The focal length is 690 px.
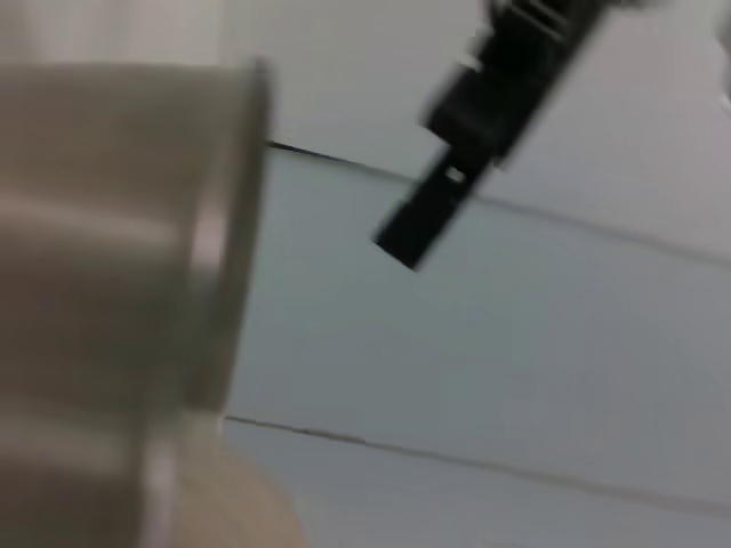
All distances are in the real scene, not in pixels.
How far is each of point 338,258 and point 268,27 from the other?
261 millimetres

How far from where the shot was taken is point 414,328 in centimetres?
69.9

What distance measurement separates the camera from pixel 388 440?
1.947ft

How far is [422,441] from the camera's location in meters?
0.602

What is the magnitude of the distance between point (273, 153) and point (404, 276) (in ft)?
0.789

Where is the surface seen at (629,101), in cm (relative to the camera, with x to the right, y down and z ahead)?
(29.3, -20.0, 79.7)

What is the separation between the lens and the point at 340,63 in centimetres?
77.8

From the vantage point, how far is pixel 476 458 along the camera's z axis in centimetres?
60.5

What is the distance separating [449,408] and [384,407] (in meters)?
0.063

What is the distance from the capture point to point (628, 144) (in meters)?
0.836

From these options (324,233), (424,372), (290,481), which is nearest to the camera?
(290,481)

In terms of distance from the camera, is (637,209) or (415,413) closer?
(415,413)

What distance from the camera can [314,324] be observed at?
66.7cm

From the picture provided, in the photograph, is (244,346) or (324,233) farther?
(324,233)

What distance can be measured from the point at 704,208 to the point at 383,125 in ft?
1.401

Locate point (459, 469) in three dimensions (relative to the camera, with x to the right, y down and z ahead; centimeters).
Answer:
(7.4, 16.6, 59.2)

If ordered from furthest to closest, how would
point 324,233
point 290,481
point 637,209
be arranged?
point 637,209, point 324,233, point 290,481

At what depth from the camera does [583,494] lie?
602mm

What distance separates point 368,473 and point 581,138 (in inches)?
19.33

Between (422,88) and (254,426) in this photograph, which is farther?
(422,88)

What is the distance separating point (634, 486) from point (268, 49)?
57.9 centimetres

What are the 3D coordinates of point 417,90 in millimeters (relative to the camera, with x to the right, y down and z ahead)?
(51, -213, 797)

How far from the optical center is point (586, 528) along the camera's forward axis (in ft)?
1.896
